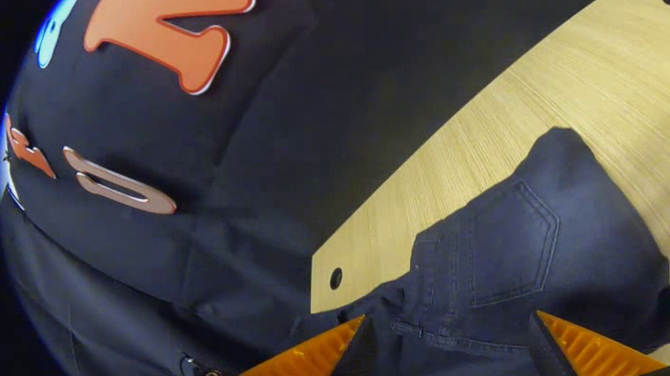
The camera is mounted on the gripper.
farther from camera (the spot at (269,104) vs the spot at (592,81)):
the spot at (269,104)
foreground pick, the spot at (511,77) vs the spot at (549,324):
the spot at (549,324)
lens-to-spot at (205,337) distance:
811 mm
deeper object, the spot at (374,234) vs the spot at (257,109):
the spot at (374,234)
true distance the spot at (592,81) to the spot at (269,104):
456 mm
